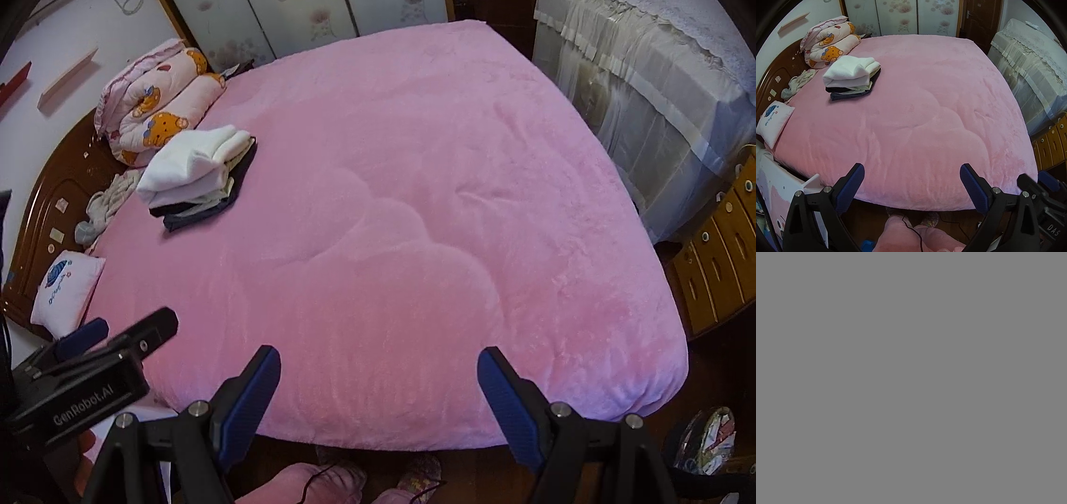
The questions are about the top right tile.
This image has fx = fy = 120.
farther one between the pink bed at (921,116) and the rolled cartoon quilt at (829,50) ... the rolled cartoon quilt
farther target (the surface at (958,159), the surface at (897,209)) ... the surface at (897,209)
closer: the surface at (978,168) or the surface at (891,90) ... the surface at (978,168)
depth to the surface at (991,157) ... 15.6 in
